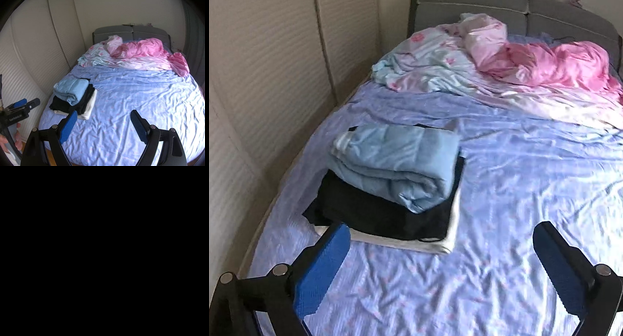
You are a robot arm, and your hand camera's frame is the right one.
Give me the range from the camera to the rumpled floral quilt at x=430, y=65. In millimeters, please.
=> 944 mm
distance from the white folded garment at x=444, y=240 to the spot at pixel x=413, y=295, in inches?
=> 5.3 in
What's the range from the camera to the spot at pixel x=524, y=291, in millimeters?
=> 382 mm
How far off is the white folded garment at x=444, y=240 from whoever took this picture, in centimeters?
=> 44.9 cm
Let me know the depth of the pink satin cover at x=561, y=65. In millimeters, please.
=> 709 mm
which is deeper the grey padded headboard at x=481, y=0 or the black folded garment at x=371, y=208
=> The grey padded headboard
